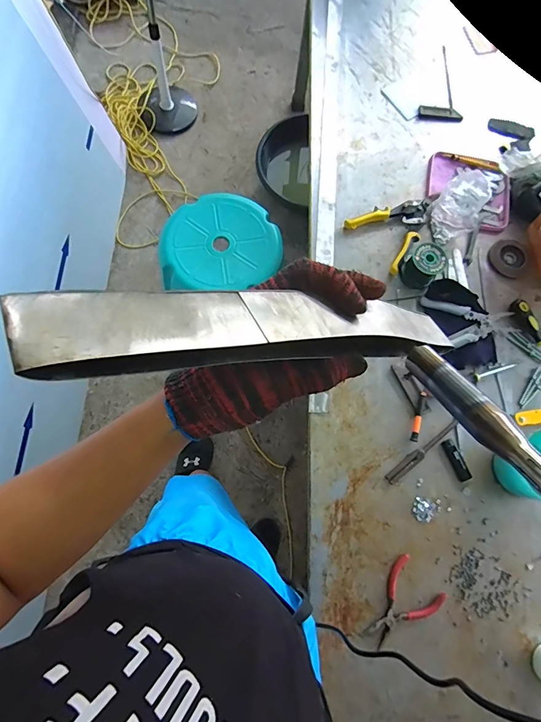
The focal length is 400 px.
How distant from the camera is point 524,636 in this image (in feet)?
2.239

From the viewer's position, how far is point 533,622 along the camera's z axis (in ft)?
2.252

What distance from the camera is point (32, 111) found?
1.203 metres

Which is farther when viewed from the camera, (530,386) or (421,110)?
(421,110)

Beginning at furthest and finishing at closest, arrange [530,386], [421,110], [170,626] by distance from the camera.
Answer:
[421,110] > [530,386] > [170,626]

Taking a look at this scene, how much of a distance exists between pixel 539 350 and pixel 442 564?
1.539 ft

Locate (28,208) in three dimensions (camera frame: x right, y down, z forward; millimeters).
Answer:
(-699, -440, 1142)

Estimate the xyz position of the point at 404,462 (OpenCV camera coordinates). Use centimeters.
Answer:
(25.3, 19.1, 74.4)

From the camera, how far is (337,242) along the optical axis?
2.840 feet

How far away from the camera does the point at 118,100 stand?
72.58 inches

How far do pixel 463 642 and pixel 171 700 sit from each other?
0.645 metres

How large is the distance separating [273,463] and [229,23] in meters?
2.186

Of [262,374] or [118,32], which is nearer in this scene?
[262,374]

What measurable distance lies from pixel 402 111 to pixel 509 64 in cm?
33.8

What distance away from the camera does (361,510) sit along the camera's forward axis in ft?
2.367

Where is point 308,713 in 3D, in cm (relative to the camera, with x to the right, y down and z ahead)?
(3.2, 28.9, 32.4)

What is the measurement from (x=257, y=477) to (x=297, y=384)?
1.268m

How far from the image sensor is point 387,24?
105.0 cm

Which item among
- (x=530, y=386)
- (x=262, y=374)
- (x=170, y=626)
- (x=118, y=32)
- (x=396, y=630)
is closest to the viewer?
(x=262, y=374)

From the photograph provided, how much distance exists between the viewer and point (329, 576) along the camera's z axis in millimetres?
686

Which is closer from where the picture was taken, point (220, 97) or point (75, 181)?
point (75, 181)

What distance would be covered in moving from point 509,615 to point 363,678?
277mm

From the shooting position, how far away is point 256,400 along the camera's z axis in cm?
25.9
